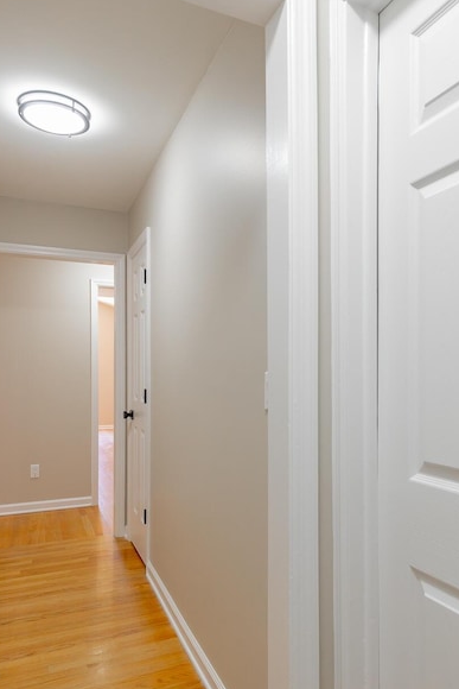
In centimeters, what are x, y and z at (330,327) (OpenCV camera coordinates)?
(22, -4, 112)

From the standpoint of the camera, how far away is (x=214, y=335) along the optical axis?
6.76 feet

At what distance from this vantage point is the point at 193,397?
2.33 m

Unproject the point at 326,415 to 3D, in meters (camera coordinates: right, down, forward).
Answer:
(0.22, 0.16, 1.12)

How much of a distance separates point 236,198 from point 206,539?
135 cm

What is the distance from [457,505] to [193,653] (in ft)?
5.85

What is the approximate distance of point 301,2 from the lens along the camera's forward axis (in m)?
1.15

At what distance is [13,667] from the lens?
89.2 inches

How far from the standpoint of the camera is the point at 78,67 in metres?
2.31

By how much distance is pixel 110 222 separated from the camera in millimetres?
4163

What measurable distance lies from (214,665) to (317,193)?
1.81 meters

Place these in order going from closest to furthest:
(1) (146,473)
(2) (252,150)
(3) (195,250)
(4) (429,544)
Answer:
(4) (429,544) → (2) (252,150) → (3) (195,250) → (1) (146,473)

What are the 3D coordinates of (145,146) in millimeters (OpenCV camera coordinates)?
(-463, -1106, 3034)

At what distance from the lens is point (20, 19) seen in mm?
2021

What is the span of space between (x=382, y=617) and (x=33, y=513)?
4410 mm

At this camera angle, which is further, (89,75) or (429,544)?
(89,75)

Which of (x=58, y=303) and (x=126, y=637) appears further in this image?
(x=58, y=303)

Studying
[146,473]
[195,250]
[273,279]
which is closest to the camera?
[273,279]

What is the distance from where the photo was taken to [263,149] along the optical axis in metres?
1.62

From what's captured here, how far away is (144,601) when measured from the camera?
113 inches

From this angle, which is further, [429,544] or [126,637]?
[126,637]

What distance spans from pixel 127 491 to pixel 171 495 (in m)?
1.45

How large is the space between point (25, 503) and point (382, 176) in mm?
4733
